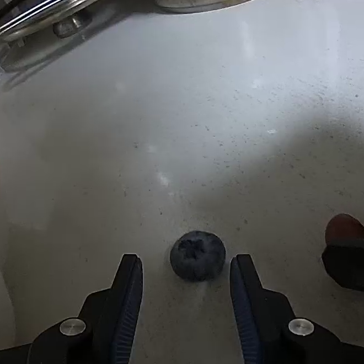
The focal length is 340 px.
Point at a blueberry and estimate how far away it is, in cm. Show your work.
Position in the image: (197, 256)
Opposite edges: (169, 256), (225, 256)
Apparent size = 225 − 169 = 56 px
True size ≈ 2.3 cm
Depth = focal length × true size / apparent size = 340 × 2.3 / 56 = 14.0 cm
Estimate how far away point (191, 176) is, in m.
0.18
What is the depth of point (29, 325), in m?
0.14
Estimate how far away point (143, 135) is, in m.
0.21
